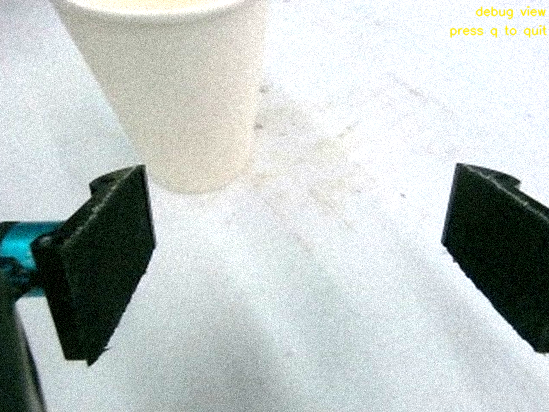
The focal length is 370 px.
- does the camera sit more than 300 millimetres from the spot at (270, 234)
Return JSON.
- {"value": false}
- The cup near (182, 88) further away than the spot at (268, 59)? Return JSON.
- {"value": false}
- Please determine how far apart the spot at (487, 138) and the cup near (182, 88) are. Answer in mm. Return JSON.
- {"value_mm": 168}
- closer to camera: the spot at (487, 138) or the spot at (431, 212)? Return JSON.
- {"value": "spot at (431, 212)"}
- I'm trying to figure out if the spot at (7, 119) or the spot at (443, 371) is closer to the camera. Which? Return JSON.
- {"value": "spot at (443, 371)"}
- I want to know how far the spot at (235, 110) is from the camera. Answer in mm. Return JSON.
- {"value_mm": 139}
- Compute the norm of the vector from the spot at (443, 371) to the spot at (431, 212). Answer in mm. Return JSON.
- {"value_mm": 70}
